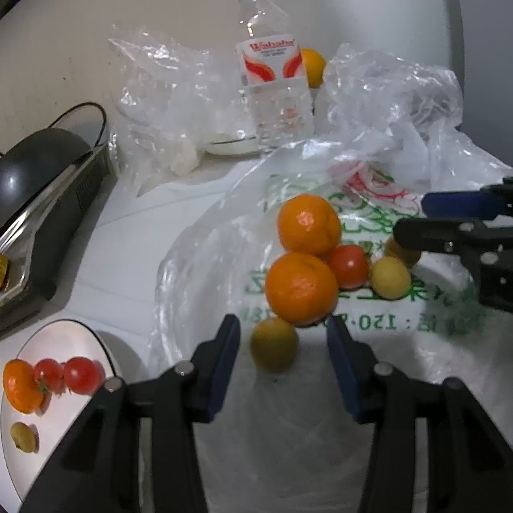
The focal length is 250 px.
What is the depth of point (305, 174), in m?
0.184
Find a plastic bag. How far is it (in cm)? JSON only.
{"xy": [284, 454], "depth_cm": 9.1}
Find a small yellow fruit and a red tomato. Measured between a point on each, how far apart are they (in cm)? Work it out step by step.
Small yellow fruit: at (389, 279), depth ≈ 13.0 cm
Red tomato: at (347, 261), depth ≈ 13.9 cm
Difference across the image ≈ 2.5 cm
Depth difference = 13.9 − 13.0 = 0.9 cm
Total distance = √(difference across the image² + depth difference²) = √(2.5² + 0.9²) = 2.7 cm
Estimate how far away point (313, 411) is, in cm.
10.5
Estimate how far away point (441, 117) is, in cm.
17.1
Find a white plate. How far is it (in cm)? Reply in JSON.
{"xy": [80, 339], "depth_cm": 12.2}
